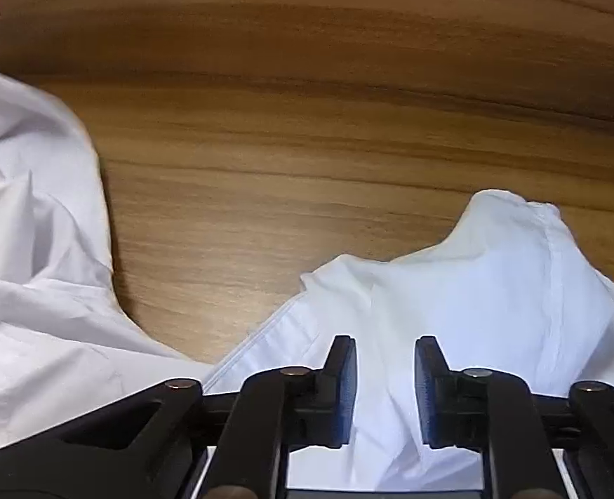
Q1. Say the depth of the spot at pixel (109, 282). No need to be exact. Use a full sentence.
A1. The depth of the spot at pixel (109, 282) is 13 inches.

Q2. Estimate the distance between the camera and the spot at pixel (167, 301). No need to be exact. Use a full sentence.
A2. The range from the camera to the spot at pixel (167, 301) is 13 inches.

Q3. depth of the spot at pixel (264, 352)
No need to be exact. Use a full sentence.
A3. The estimated depth of the spot at pixel (264, 352) from the camera is 10 inches.

Q4. Give the depth of the spot at pixel (112, 71) relative to the camera. No need to be exact. Use a full sentence.
A4. Seen from the camera, the spot at pixel (112, 71) lies at a depth of 18 inches.

Q5. At what distance from the camera does the spot at pixel (96, 269) appear? No need to be exact. Use a full sentence.
A5. The spot at pixel (96, 269) sits 13 inches from the camera.

Q6. How far is the spot at pixel (264, 352) located from the spot at pixel (476, 406)? No need to be exact. Use a full sentence.
A6. The direct distance between the spot at pixel (264, 352) and the spot at pixel (476, 406) works out to 7 inches.

Q7. Find the depth of the spot at pixel (476, 406). No need to be exact. Use a full sentence.
A7. The spot at pixel (476, 406) sits 4 inches from the camera.

